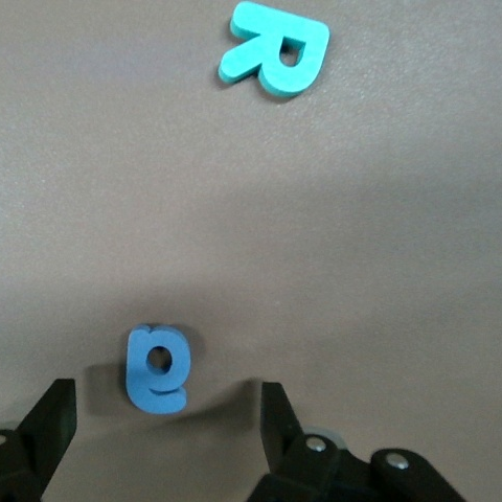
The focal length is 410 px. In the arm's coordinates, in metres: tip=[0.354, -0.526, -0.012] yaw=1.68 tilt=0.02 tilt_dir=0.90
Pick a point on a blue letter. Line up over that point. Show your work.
Blue letter: pixel (154, 387)
Where the gripper would land: (168, 408)
Gap right in the picture ≈ -0.003 m
Gap up in the picture ≈ 0.014 m
Picture right, in the arm's axes = (cos(yaw), sin(yaw)) = (cos(1.68), sin(1.68)) = (-0.109, 0.994)
Picture up, in the arm's axes = (-sin(yaw), cos(yaw)) = (-0.994, -0.109)
Move = gap right × picture right + gap up × picture up = -0.003 × (-0.109, 0.994) + 0.014 × (-0.994, -0.109) = (-0.014, -0.005) m
Target = tip + move = (0.354, -0.526) + (-0.014, -0.005) = (0.340, -0.531) m
Length of the move = √((-0.014)² + (-0.005)²) = 0.015 m
Lined up before moving (within 0.02 m)? 0.015 < 0.02, so yes
